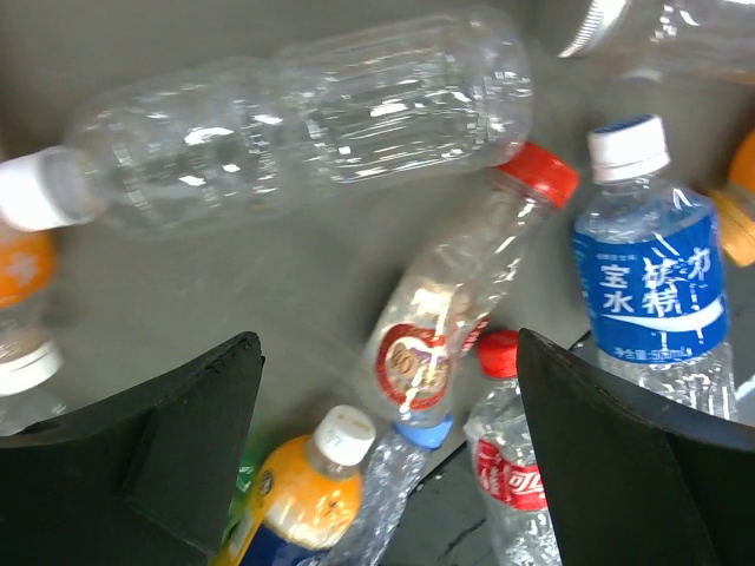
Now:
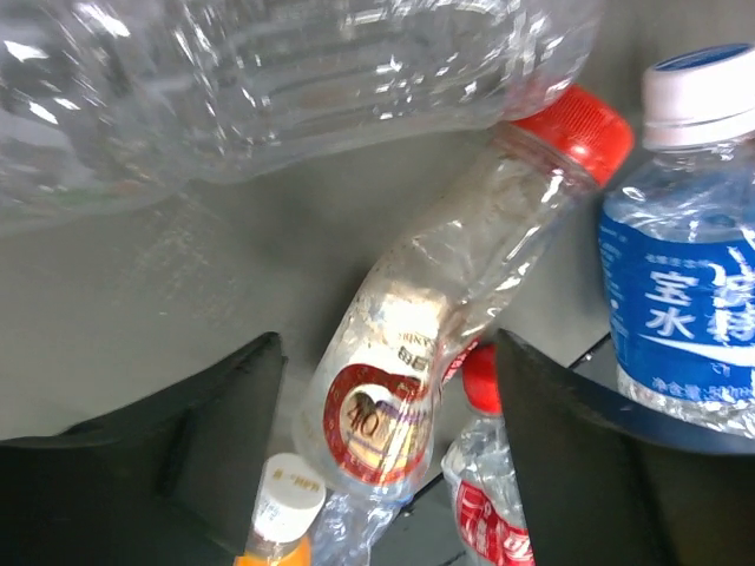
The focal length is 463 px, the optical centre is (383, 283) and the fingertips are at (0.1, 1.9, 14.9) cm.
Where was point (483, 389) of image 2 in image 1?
[494, 360]
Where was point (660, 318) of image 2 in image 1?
[611, 300]
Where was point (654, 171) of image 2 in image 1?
[602, 199]
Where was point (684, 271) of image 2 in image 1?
[620, 263]
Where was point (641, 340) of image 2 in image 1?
[603, 319]
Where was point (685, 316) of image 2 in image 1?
[626, 296]
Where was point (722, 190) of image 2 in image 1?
[645, 208]
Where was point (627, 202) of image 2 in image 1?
[588, 220]
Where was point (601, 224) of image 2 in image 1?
[572, 237]
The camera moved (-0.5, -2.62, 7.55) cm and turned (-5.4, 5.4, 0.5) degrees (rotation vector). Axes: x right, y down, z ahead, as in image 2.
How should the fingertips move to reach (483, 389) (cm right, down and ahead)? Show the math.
Match in image 1: (494, 360)
Lens distortion: small
With the camera's turn undone = (494, 360) rotated by (5.4, -5.4, -0.5) degrees = (448, 314)
Parallax in y = 314 - 389 = -75 px
Pixels from centre = 314 - 283 = 31 px
Depth = (focal length * move down - pixels from centre * move ahead) / parallax = (463 * (-2.62) - 31 * 7.55) / (-75) = (-1213.06 - 234.05) / (-75) = -1447.11 / (-75) = 19.3 cm
Right of the camera = (x - centre x) * depth / focal length = (483 - 383) * 19.3 / 463 = 4.2 cm
Down from the camera = (y - centre y) * depth / focal length = (389 - 283) * 19.3 / 463 = 4.4 cm
From the fingertips = (right, down, depth) - fingertips = (4.2, 4.4, 19.3) - (0.1, 1.9, 14.9) = (4.1, 2.5, 4.4) cm
Between the fingers? no
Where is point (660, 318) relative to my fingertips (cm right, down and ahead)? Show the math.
Match in image 1: (611, 300)
Lens distortion: small
With the camera's turn undone = (611, 300) rotated by (5.4, -5.4, -0.5) degrees = (559, 255)
Parallax in x = 559 - 660 = -101 px
Pixels from centre = 559 - 383 = 176 px
Depth = (focal length * move right - pixels from centre * move ahead) / parallax = (463 * (-0.5) - 176 * 7.55) / (-101) = (-231.5 - 1328.8) / (-101) = -1560.3 / (-101) = 15.4 cm
Right of the camera = (x - centre x) * depth / focal length = (660 - 383) * 15.4 / 463 = 9.2 cm
Down from the camera = (y - centre y) * depth / focal length = (318 - 283) * 15.4 / 463 = 1.2 cm
From the fingertips = (right, down, depth) - fingertips = (9.2, 1.2, 15.4) - (0.1, 1.9, 14.9) = (9.1, -0.7, 0.5) cm
Between the fingers? no
